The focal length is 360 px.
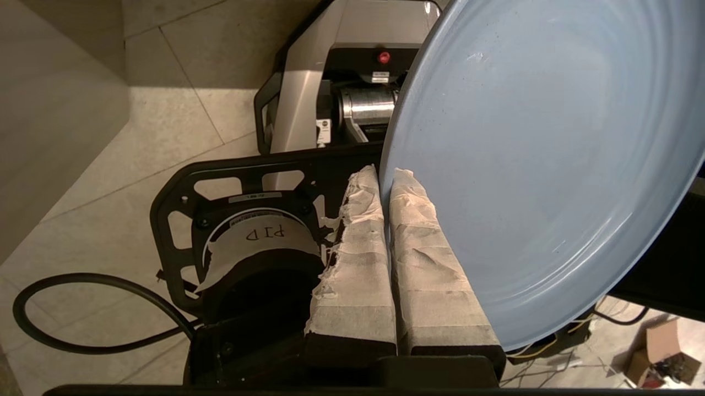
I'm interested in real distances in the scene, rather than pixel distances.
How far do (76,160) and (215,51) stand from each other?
48.8 cm

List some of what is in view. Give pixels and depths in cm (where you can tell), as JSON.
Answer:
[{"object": "dish", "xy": [539, 154]}, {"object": "tiled floor", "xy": [165, 109], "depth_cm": 93.4}]

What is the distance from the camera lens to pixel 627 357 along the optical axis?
6.986 ft

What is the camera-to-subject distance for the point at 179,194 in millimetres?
266

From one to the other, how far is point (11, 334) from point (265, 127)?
1.052 m

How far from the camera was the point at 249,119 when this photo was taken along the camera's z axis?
100.8 centimetres

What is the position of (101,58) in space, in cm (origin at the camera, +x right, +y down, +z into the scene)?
(-47.7, -27.5, 66.2)

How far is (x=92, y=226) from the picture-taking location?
39.77 inches

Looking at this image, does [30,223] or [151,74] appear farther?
[151,74]

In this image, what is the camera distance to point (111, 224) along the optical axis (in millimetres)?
1021

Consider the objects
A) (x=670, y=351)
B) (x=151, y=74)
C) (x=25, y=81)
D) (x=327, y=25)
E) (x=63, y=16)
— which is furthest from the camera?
(x=670, y=351)

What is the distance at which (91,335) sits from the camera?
116.3 centimetres

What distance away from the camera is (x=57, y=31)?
0.486 m

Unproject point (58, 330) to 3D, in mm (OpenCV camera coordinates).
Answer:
(-946, 406, 1121)

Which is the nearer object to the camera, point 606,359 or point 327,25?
point 327,25

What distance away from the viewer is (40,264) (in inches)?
39.96

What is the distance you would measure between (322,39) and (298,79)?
9.7cm

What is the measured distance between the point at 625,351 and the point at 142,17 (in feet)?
9.162
